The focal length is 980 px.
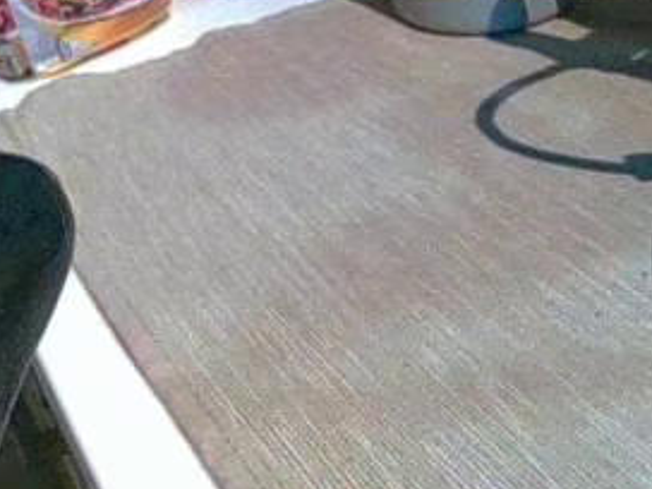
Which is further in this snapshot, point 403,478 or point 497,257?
point 497,257

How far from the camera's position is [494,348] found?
0.793 ft

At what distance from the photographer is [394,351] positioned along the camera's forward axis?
24.5 cm

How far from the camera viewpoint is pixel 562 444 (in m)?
0.216

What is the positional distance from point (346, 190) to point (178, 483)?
0.382 ft

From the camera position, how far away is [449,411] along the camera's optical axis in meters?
0.227

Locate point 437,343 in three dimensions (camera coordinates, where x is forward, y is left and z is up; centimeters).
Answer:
(24.5, -2.7, -2.4)

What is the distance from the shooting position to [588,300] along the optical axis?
251 millimetres

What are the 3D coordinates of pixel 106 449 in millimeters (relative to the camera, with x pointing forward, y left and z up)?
(232, 51, -47)

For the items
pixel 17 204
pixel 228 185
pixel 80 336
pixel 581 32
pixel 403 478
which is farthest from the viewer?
pixel 581 32

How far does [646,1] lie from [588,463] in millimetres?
245

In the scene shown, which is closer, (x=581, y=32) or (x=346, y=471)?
(x=346, y=471)

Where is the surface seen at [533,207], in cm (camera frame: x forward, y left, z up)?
(28.7, -6.0, 1.1)

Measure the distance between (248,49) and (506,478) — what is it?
243 millimetres

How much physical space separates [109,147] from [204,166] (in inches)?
1.70

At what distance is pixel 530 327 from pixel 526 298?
1.1cm

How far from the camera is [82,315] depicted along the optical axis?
0.274 m

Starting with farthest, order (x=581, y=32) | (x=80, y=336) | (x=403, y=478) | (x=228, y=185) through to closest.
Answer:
(x=581, y=32) > (x=228, y=185) > (x=80, y=336) > (x=403, y=478)

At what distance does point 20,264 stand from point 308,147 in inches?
9.65

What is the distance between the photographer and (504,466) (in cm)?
21.3

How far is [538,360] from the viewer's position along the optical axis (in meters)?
0.236

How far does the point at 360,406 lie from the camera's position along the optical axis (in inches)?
9.12
